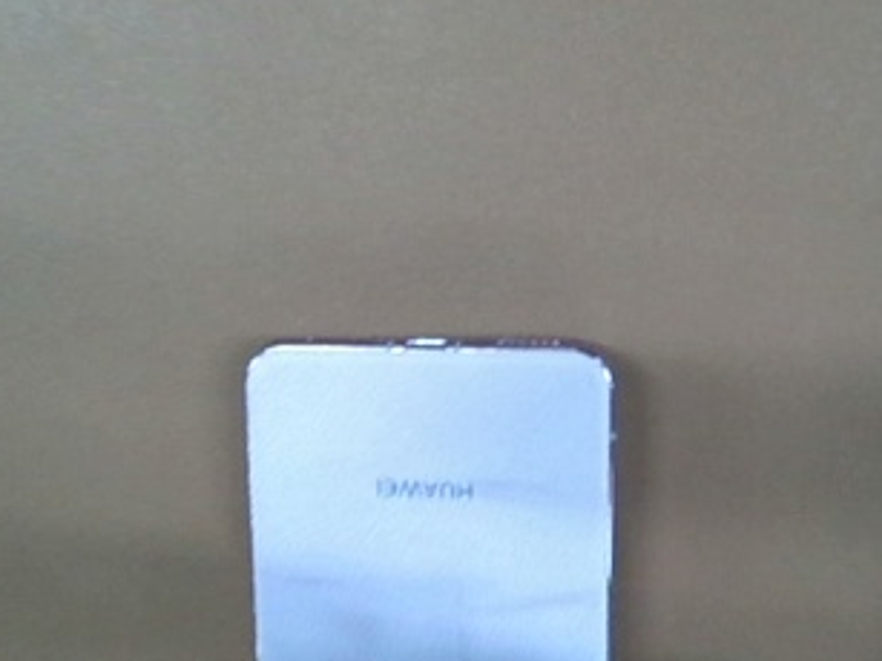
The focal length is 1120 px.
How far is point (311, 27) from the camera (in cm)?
22.8
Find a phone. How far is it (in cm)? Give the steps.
Location: (429, 472)
Edge pixels: (254, 544), (613, 544)
Size in the image = 613 - 254 = 359 px
Real size ≈ 7.4 cm
Depth = focal length * real size / size in the image = 1120 * 7.4 / 359 = 23.1 cm
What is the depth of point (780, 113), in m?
0.227
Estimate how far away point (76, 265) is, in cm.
23.7
